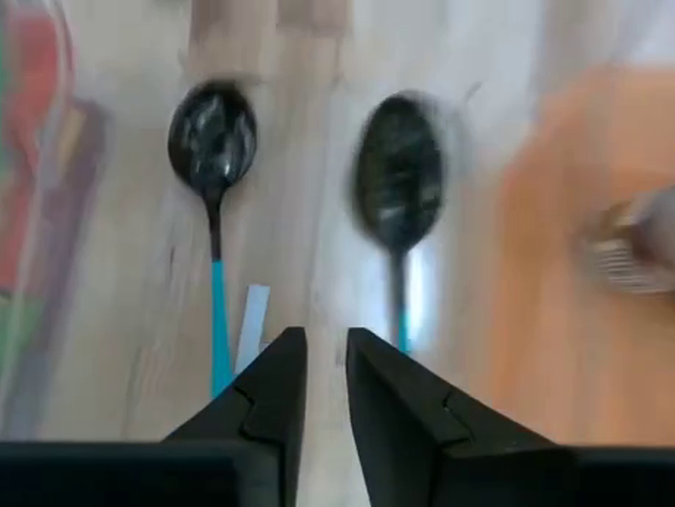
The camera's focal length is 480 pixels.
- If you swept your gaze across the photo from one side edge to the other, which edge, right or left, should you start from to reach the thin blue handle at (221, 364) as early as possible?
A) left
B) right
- A) left
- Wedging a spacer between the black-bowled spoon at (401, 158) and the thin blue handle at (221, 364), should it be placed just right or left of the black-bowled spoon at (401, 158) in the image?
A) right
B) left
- B) left
